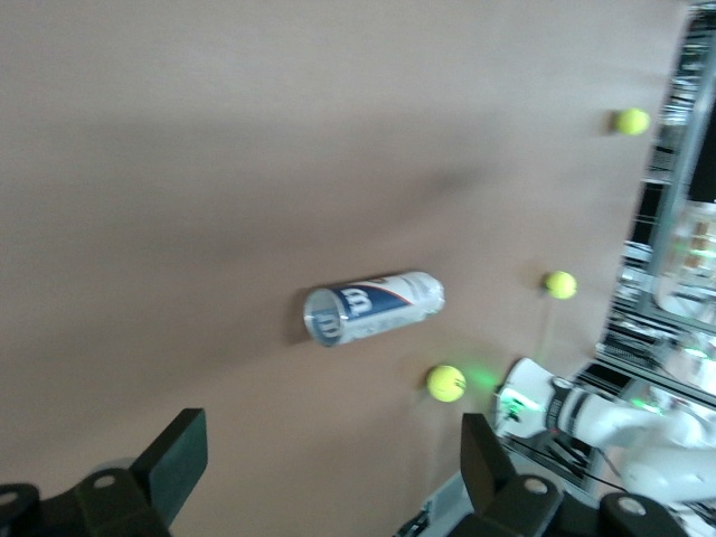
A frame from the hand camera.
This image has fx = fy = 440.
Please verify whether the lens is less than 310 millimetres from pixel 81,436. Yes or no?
No

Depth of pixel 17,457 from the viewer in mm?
Looks like 388 millimetres.

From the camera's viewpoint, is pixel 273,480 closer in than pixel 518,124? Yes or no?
Yes

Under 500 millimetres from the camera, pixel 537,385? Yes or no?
No

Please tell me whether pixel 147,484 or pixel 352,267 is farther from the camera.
Farther: pixel 352,267

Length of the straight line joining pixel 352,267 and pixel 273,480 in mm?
Straight line: 328 millimetres.

